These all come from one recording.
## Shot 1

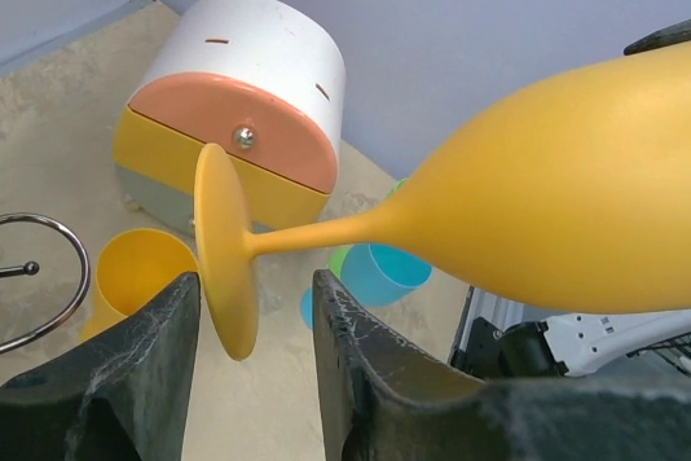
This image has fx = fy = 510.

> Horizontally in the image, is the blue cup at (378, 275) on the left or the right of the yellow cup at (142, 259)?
right
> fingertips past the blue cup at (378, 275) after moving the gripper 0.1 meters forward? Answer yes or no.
No
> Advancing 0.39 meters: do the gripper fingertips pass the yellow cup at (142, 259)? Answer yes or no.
Yes
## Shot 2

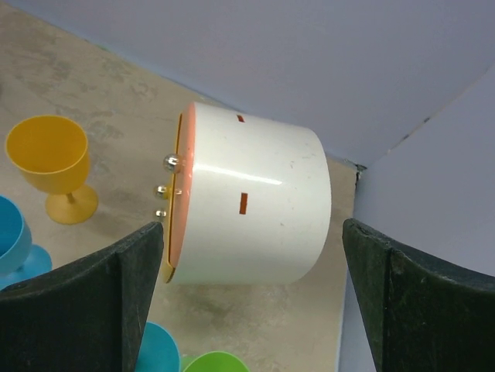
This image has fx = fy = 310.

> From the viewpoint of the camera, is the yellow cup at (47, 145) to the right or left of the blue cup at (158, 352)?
left
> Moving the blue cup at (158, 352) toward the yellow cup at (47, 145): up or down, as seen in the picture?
up
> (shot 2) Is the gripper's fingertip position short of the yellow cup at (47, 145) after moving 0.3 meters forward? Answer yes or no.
No
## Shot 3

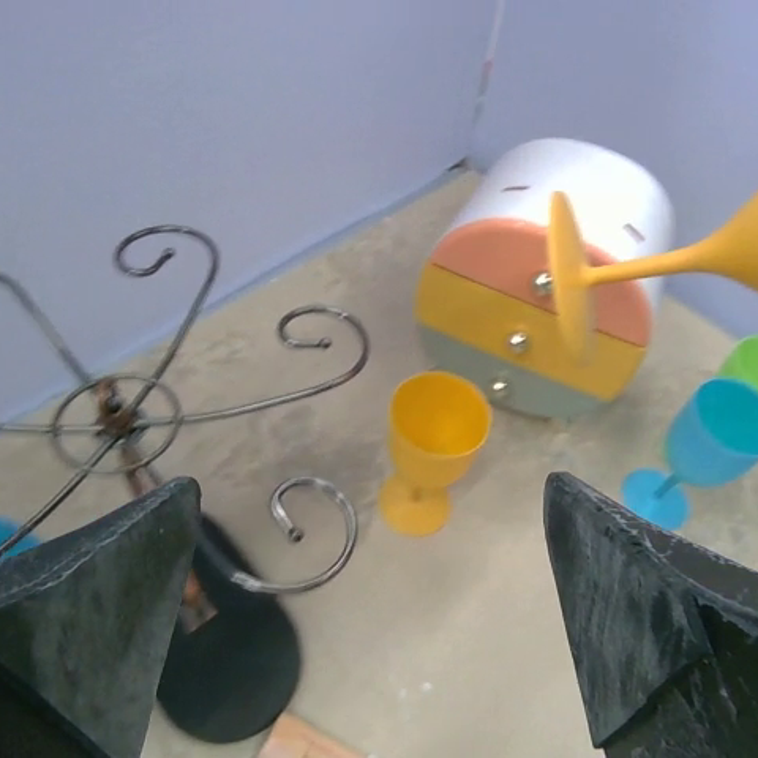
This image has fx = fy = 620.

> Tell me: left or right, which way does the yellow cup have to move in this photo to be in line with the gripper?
left
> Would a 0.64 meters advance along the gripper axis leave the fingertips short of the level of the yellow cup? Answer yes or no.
No
